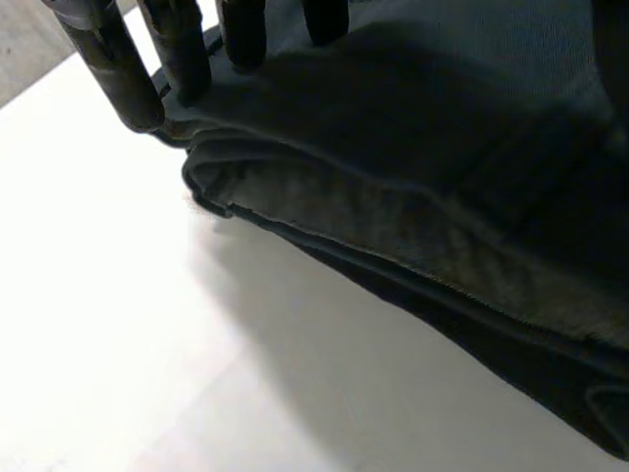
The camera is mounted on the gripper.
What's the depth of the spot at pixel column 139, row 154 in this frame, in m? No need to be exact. about 0.30 m
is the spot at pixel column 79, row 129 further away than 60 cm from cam no
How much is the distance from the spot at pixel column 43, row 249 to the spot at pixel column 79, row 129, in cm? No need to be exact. about 14 cm
